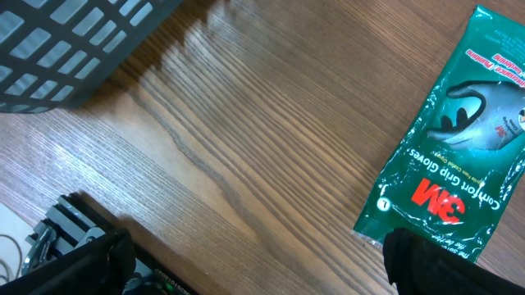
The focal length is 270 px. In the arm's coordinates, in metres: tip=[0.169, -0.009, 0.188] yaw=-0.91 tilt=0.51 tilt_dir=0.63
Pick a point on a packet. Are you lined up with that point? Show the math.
Packet: pixel (451, 173)
Going straight down, the gripper lands at: (259, 187)
Error right in the picture: about 0.208 m
Error up in the picture: about 0.018 m
Picture right, in the arm's axes = (cos(yaw), sin(yaw)) = (cos(-0.91), sin(-0.91)) = (0.614, -0.790)
Picture up, in the arm's axes = (-sin(yaw), cos(yaw)) = (0.790, 0.614)
Move = error right * picture right + error up * picture up = 0.208 * (0.614, -0.790) + 0.018 * (0.790, 0.614) = (0.142, -0.153) m
Target = tip + move = (0.169, -0.009) + (0.142, -0.153) = (0.311, -0.162) m
Length of the move = sqrt(0.142^2 + (-0.153)^2) = 0.209 m
Lined up (within 0.02 m)? 0.209 >= 0.02, so no
